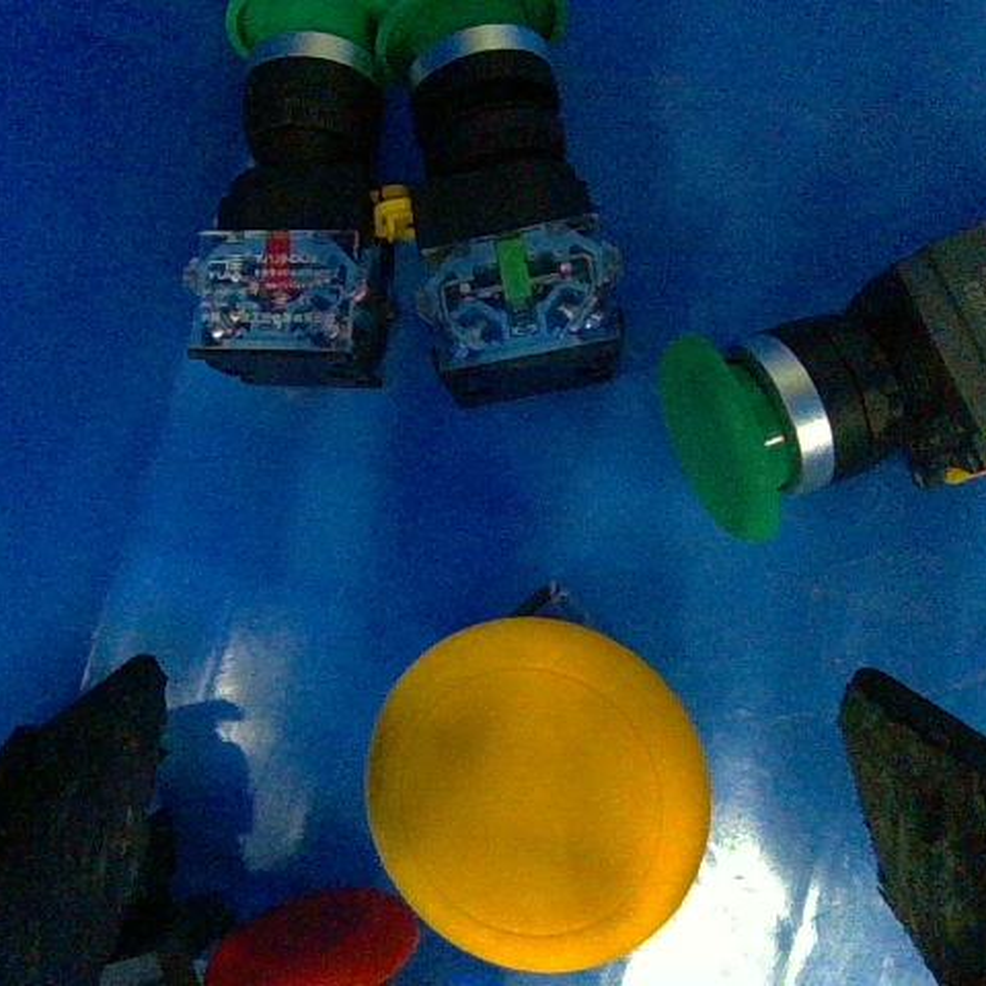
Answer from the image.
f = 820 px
If we cropped this photo down to only its left half, would the red button at pixel (x=315, y=941) still be in it?

Yes.

A mislabeled point sits on the big round yellow button at pixel (x=539, y=800) although it was supposed to mark the red button at pixel (x=315, y=941). Is the mistake an offset to the right or left?

Right.

Which of the big round yellow button at pixel (x=539, y=800) or the red button at pixel (x=315, y=941) would a ball rolled straight from the camera at constant speed hit first, if aimed at each in turn?

The big round yellow button.

